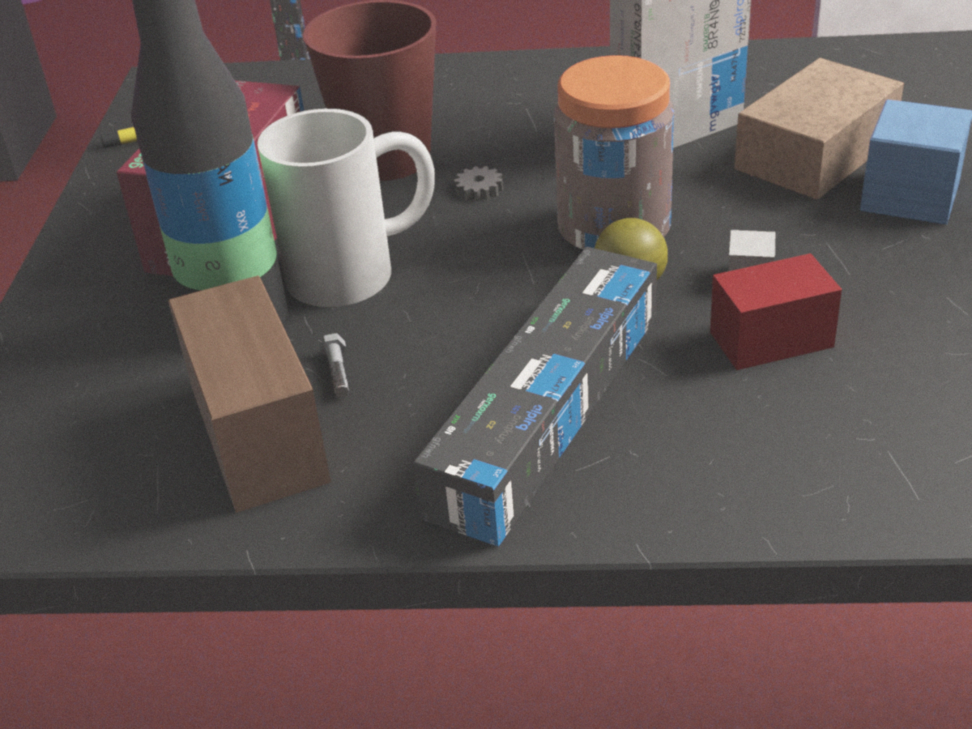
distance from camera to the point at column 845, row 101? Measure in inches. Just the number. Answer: 32.9
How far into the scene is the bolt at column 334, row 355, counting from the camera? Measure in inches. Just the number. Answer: 28.2
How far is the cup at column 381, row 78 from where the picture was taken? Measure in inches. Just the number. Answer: 32.3
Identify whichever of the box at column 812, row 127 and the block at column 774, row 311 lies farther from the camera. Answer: box
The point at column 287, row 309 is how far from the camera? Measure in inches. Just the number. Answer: 30.3
